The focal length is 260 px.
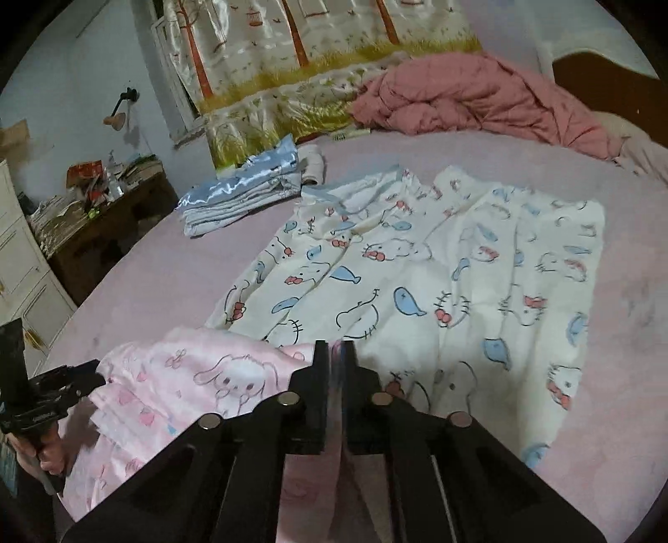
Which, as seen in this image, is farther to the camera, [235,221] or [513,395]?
[235,221]

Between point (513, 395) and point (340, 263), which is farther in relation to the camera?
point (340, 263)

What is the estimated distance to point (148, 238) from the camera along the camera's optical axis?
730 millimetres

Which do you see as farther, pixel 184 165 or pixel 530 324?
pixel 184 165

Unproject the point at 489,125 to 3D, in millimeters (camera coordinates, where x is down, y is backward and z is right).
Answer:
(-495, -592, 494)

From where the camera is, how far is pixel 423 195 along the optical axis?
1.050ft

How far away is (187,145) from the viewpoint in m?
1.21

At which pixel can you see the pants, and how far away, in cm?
(175, 389), 13.7 cm

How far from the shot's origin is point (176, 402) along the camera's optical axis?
0.435 feet

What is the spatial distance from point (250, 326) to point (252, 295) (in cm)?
4.4

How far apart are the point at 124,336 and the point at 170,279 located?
0.443 feet

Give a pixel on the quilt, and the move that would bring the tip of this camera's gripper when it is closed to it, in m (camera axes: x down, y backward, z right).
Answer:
(468, 100), offset (-0.641, -0.483, 0.448)

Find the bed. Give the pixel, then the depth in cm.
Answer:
[167, 272], 41.6 cm

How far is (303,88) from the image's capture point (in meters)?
0.96

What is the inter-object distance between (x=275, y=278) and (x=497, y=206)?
27.7 cm

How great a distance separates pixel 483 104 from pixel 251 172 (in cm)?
75.0

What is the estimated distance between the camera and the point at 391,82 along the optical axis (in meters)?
0.69

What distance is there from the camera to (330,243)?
280 millimetres

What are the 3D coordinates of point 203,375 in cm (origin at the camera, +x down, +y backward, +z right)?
(5.8, -13.7, -8.1)

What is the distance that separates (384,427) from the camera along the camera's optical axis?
6.8 cm
